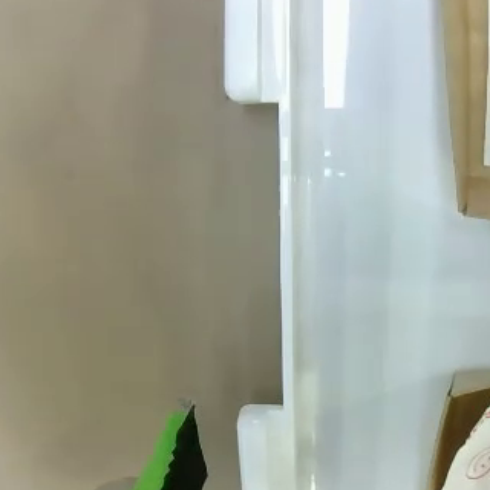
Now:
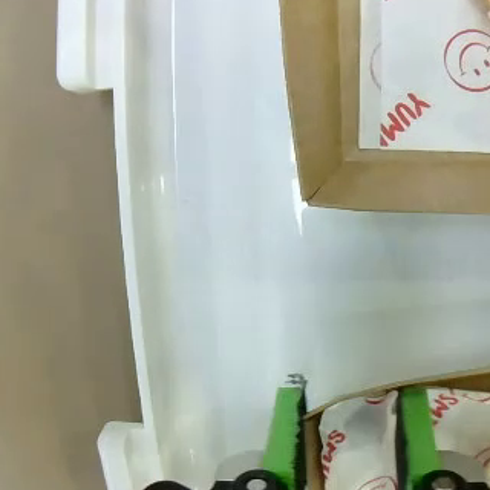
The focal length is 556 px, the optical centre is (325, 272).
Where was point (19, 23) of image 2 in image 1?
[156, 29]
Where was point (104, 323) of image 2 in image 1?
[235, 314]
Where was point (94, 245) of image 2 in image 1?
[230, 242]
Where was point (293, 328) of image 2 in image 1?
[417, 318]
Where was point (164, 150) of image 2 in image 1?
[313, 159]
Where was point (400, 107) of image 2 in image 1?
out of view
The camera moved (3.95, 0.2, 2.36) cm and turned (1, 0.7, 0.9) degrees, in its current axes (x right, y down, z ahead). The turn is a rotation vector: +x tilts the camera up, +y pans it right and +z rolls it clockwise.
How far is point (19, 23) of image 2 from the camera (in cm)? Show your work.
Same point in image 1: (156, 29)
Lens distortion: too large to triangulate
Depth ≈ 15.2 cm
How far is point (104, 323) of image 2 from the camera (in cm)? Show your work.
Same point in image 1: (235, 314)
Lens distortion: too large to triangulate
Depth ≈ 17.8 cm
